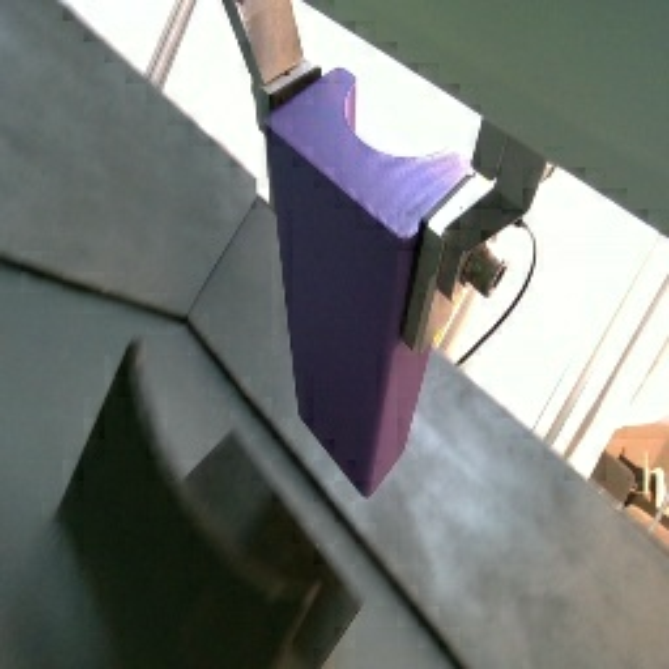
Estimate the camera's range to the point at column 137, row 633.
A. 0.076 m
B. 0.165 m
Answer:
B
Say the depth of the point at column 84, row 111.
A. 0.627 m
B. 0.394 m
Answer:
B
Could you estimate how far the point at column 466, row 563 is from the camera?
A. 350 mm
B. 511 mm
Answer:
A
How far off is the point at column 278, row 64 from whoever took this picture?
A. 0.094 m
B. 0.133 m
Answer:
B
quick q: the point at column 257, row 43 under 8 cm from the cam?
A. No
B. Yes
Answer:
A
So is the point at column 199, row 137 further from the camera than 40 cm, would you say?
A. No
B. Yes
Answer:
B
